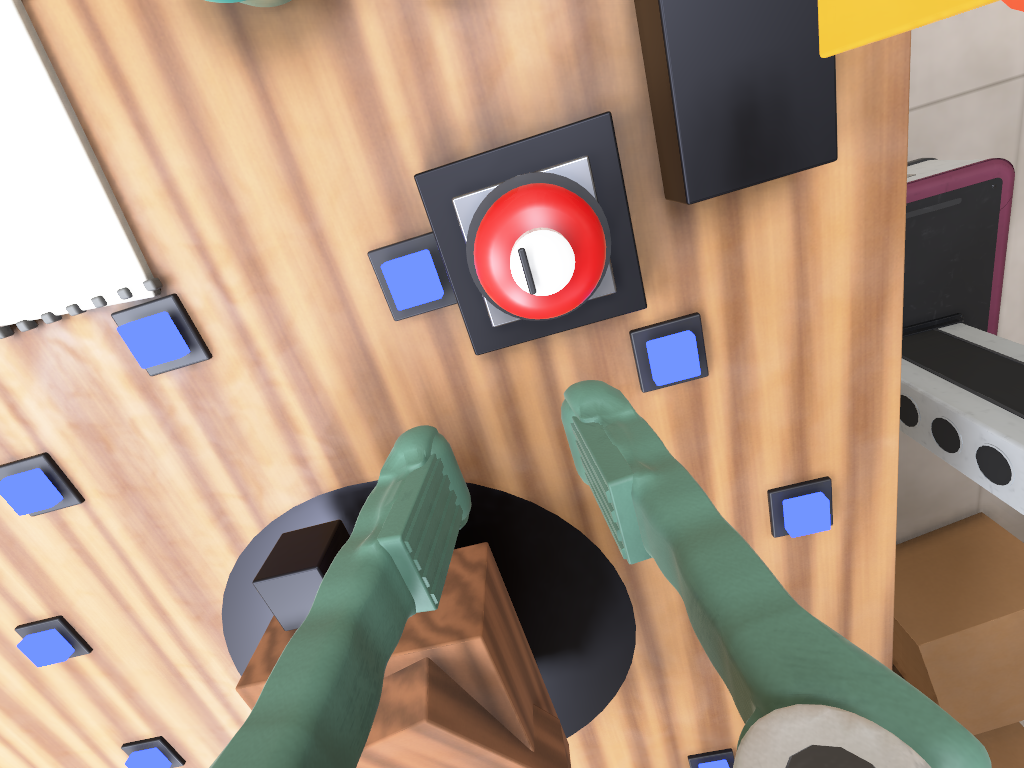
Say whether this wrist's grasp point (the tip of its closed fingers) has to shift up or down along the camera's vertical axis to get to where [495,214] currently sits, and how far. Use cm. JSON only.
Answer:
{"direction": "up", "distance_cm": 11.5}

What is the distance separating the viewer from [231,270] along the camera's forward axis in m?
0.368

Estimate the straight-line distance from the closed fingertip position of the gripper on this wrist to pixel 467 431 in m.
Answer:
0.294

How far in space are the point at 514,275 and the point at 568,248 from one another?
0.033m

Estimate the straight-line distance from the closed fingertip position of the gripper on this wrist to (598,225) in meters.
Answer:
0.194

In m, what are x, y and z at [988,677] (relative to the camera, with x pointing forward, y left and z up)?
(1.280, -1.236, -0.761)

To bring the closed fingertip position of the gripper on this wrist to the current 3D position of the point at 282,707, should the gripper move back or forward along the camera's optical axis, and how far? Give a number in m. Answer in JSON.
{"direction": "back", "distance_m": 0.062}

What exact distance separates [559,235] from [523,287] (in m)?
0.034

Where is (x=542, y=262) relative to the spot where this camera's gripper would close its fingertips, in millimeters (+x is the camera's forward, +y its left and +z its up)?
(132, -16, 84)

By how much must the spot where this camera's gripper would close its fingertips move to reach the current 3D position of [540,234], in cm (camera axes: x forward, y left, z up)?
(13.0, -1.5, 9.9)

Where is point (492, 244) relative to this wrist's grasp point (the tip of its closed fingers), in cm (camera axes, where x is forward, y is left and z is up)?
(14.9, 1.2, 9.9)

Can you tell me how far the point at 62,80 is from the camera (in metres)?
0.319

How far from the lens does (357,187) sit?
34.5cm

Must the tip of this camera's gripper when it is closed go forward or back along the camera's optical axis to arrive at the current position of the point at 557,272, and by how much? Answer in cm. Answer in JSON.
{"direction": "forward", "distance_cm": 13.6}

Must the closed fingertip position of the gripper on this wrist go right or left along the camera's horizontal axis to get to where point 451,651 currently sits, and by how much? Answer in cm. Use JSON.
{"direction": "left", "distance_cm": 4.0}

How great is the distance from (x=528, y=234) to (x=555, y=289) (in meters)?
0.033

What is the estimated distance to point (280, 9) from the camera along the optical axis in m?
0.303

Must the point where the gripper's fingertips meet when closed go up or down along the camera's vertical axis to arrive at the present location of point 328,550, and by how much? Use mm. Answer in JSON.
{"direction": "down", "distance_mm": 98}

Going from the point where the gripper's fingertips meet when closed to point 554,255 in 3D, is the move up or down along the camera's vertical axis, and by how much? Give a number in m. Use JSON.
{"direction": "up", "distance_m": 0.088}

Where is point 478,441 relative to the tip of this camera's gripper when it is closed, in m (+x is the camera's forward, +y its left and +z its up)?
(0.294, 0.030, -0.031)
